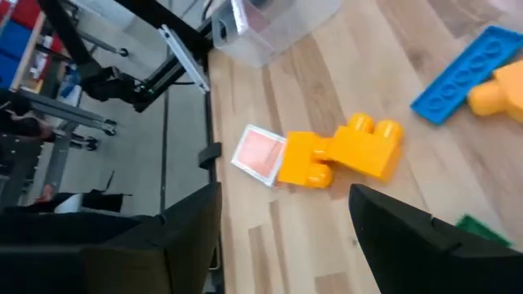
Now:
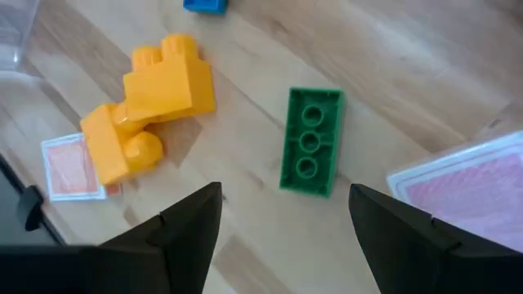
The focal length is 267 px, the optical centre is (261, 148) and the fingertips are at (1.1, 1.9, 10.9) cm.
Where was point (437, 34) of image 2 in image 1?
out of view
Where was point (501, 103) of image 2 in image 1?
out of view
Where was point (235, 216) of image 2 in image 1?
[356, 257]
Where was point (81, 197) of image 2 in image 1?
[254, 174]
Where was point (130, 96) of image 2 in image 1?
[335, 141]
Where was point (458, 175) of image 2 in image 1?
out of view
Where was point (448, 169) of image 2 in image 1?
out of view
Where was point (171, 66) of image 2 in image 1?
[378, 143]
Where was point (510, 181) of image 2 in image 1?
out of view
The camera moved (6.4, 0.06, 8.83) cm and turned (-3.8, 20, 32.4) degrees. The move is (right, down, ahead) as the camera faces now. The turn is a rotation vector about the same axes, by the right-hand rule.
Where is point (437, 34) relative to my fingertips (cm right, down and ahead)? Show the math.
Same point in image 1: out of view, so can't triangulate
Estimated depth ≈ 14.7 cm
Right of the camera = (x - centre x) * depth / focal length = (437 - 261) * 14.7 / 267 = 9.7 cm
Down from the camera = (y - centre y) * depth / focal length = (34 - 148) * 14.7 / 267 = -6.3 cm
From the fingertips = (right, down, depth) - fingertips = (9.7, -6.3, 14.7) - (1.1, 1.9, 10.9) = (8.6, -8.2, 3.8) cm
Is that point where the fingertips would close? no
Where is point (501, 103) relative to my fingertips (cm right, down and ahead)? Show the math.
Same point in image 1: out of view, so can't triangulate
Estimated depth ≈ 13.8 cm
Right of the camera ≈ 12.6 cm
Down from the camera ≈ -2.4 cm
From the fingertips = (right, down, depth) - fingertips = (12.6, -2.4, 13.8) - (1.1, 1.9, 10.9) = (11.5, -4.3, 2.9) cm
Is that point where the fingertips would close? no
